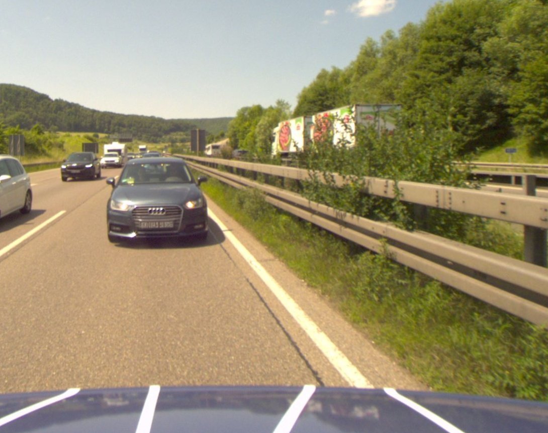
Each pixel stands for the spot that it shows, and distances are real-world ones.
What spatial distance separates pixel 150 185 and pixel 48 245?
215cm

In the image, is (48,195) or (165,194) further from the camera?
(48,195)

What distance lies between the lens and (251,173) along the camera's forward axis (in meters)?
11.9

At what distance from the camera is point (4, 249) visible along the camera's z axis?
23.9ft

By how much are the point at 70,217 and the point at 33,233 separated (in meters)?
2.17

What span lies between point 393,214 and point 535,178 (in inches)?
1013

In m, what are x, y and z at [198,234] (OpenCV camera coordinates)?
(-1.34, 0.30, 7.78)

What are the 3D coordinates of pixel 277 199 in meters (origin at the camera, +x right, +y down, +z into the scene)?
(-0.06, -0.32, 8.57)

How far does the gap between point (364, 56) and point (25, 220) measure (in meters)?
60.9

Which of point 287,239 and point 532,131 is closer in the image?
point 287,239

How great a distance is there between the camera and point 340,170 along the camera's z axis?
22.6ft

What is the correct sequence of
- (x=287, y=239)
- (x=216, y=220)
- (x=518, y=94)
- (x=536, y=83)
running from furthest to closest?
(x=518, y=94) → (x=536, y=83) → (x=216, y=220) → (x=287, y=239)

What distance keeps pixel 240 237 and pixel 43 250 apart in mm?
3553

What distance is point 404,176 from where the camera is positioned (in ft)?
20.5

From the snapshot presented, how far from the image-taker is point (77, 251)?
24.0 ft

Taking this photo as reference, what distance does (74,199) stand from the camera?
15.0 meters

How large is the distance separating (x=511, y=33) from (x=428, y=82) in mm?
6731

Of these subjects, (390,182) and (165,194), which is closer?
(390,182)

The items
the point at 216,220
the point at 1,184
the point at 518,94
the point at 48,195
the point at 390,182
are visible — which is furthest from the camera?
the point at 518,94

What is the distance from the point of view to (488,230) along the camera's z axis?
3780 mm

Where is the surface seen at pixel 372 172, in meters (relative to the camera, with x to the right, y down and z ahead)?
(1.02, -0.53, 5.68)

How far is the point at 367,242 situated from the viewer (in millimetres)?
5153

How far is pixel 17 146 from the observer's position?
37421 mm
